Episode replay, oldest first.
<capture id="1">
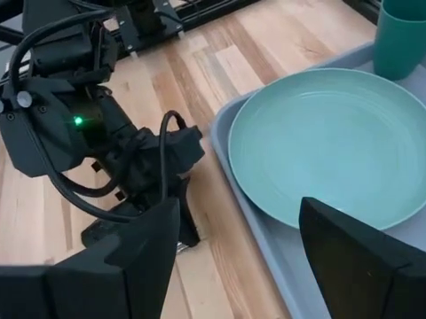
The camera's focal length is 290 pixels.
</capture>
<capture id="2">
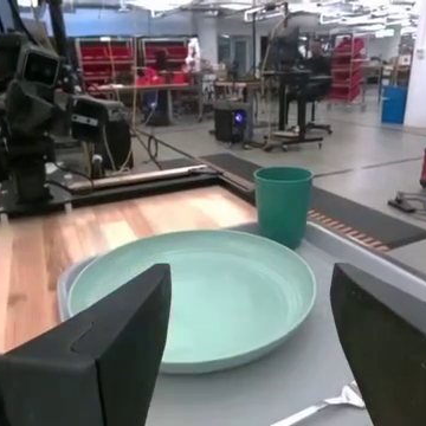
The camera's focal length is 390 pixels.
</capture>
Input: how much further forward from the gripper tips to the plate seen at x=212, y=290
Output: About 28.9 cm
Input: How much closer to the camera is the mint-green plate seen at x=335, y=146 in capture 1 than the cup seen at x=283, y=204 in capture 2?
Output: 11.0 cm
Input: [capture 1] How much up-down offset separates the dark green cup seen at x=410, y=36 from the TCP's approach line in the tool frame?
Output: Up: 7.7 cm
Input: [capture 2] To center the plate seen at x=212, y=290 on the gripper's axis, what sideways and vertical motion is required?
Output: Left: 1.7 cm / down: 18.2 cm
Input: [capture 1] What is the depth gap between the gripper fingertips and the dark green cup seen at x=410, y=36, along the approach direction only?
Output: About 29.8 cm
